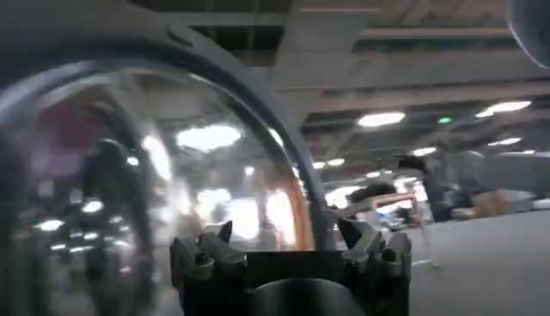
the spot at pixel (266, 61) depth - 5.25 m
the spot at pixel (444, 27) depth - 4.61 m
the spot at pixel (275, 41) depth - 4.84 m
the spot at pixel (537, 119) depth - 6.81 m
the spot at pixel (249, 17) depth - 4.17 m
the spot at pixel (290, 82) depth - 5.27 m
